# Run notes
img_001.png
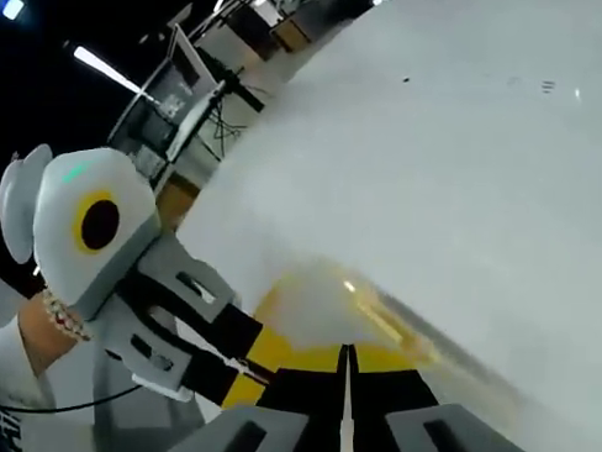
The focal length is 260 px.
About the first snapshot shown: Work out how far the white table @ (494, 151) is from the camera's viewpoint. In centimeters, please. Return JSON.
{"estimate_cm": 18.7}
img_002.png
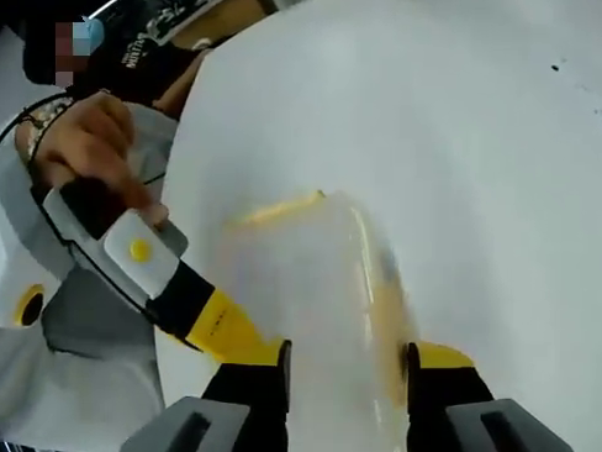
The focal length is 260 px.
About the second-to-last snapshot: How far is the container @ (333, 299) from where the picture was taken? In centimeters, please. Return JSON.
{"estimate_cm": 23.9}
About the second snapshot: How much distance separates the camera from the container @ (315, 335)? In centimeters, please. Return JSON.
{"estimate_cm": 19.2}
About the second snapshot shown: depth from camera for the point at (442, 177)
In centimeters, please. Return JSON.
{"estimate_cm": 18.8}
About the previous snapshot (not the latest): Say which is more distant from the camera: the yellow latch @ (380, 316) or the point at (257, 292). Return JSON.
{"estimate": "point at (257, 292)"}
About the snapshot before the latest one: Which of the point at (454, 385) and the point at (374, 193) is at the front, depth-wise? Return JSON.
{"estimate": "point at (454, 385)"}
